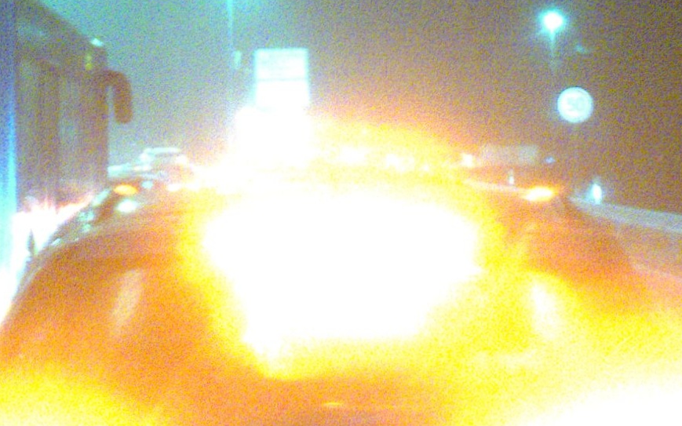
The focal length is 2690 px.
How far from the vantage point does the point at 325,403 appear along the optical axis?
190 inches

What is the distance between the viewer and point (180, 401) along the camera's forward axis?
4.76m

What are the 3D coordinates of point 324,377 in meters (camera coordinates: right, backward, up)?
(-0.03, -4.76, -0.29)

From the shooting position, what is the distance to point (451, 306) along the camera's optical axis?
195 inches

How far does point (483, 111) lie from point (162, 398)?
0.77 m

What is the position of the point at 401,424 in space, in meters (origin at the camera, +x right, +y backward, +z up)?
(0.11, -4.80, -0.38)

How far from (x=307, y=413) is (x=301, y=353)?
116 millimetres

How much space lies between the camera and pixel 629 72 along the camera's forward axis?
6069cm

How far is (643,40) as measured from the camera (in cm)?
7359

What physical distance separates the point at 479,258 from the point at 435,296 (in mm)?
138

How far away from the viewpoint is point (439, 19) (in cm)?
470

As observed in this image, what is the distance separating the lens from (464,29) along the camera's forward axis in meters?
4.73

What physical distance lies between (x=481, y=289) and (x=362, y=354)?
420 mm

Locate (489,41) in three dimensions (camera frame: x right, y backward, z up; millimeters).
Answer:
(265, -4792, 303)

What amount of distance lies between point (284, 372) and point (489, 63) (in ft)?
2.19

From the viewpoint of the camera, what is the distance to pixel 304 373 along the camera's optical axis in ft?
15.7

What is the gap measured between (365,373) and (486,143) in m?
0.46

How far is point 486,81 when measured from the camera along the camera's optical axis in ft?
15.5
